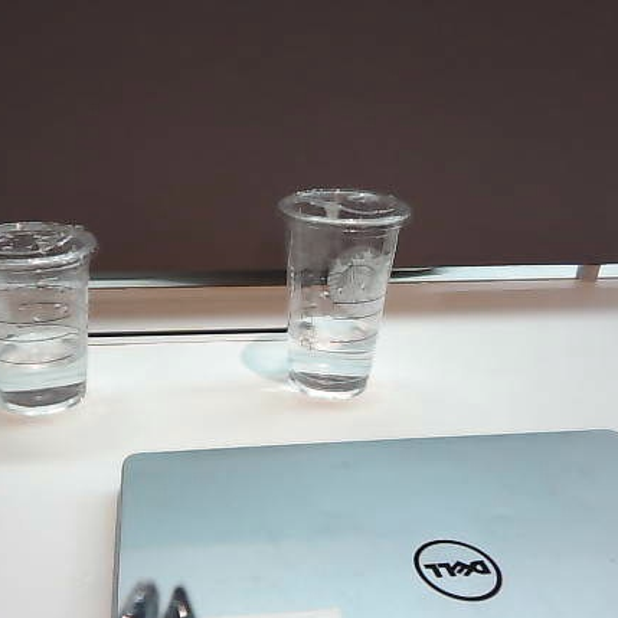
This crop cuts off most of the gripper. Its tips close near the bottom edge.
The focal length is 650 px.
Along where the gripper points, the separation between its tips and the cup at column 28, row 267 is 334 mm.
Relative to the jaws, the side-to-side position of the cup at column 28, row 267 is 124 mm left.
The distance from the fingertips to the laptop at column 500, row 561 is 279 mm.
